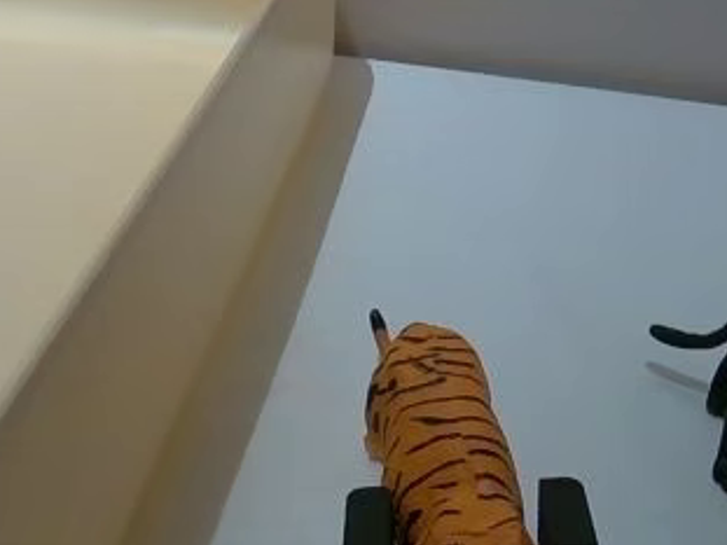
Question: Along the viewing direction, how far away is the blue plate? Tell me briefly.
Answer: There isn't a blue plate in this view.

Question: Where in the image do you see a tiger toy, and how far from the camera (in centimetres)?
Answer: (442, 464), 16.7 cm

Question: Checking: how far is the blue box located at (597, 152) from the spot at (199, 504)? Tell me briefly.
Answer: I don't see any blue box in this image.

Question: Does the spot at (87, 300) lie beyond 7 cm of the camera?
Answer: yes

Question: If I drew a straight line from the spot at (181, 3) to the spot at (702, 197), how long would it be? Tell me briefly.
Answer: About 21.3 cm, straight-line.

